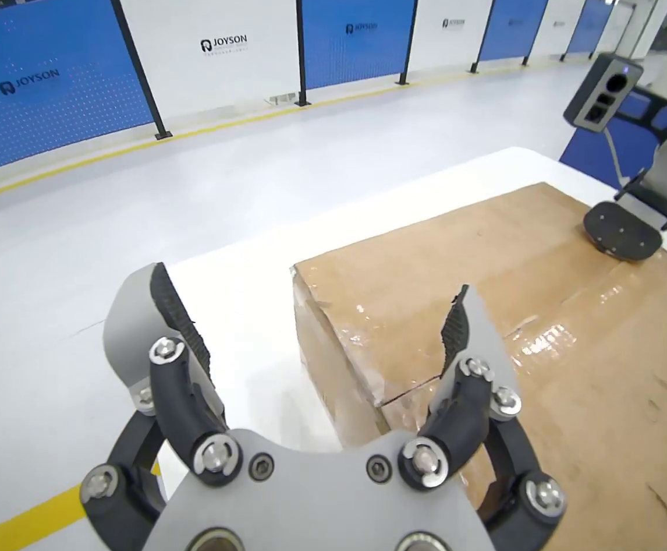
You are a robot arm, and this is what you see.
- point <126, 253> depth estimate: 135.8 centimetres
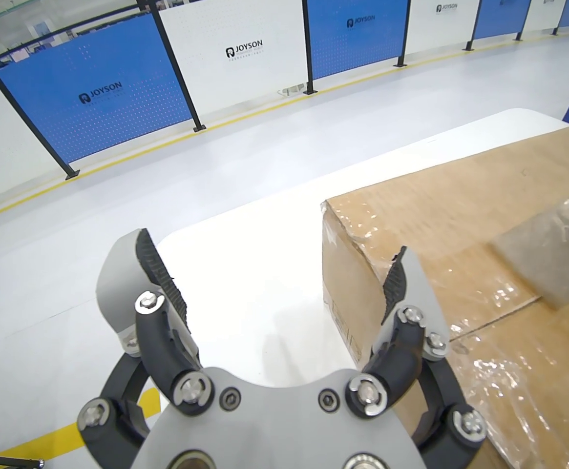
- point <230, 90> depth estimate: 252.4 centimetres
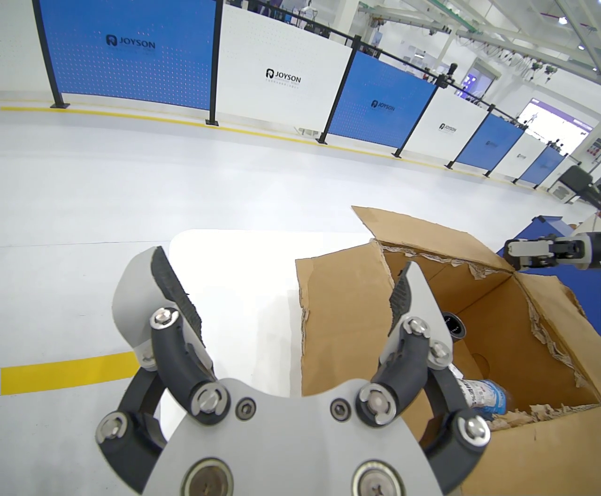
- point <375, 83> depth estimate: 279.8 centimetres
